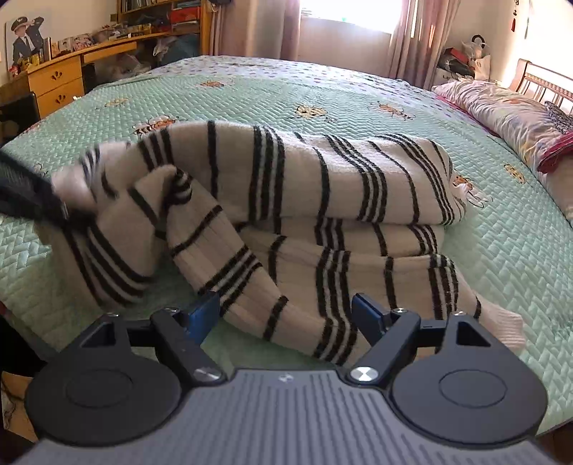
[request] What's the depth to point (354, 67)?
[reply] That's 204 cm.
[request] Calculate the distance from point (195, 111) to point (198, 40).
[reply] Looks like 197 cm.
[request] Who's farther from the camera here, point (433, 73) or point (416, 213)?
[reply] Point (433, 73).
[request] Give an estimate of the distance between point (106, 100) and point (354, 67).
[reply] My estimate is 213 cm.
